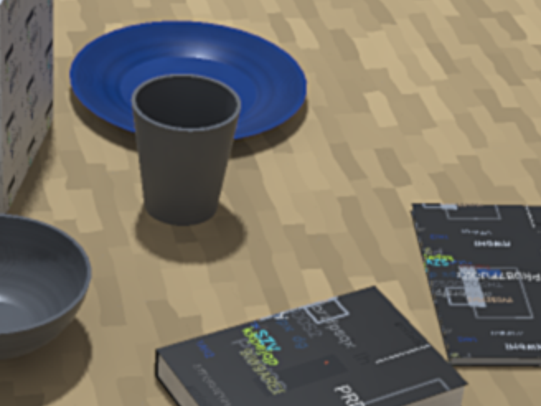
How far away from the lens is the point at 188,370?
1.17 meters

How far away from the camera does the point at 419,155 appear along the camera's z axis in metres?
1.48

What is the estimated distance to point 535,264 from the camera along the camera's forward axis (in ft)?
4.38

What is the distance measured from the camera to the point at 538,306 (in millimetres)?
1291

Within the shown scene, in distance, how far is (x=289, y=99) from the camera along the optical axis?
1510 mm

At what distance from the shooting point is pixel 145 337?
1.24 meters

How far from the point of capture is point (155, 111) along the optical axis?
136.4 cm

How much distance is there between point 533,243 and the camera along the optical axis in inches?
53.61

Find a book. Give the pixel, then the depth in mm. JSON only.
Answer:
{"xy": [515, 287], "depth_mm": 1309}
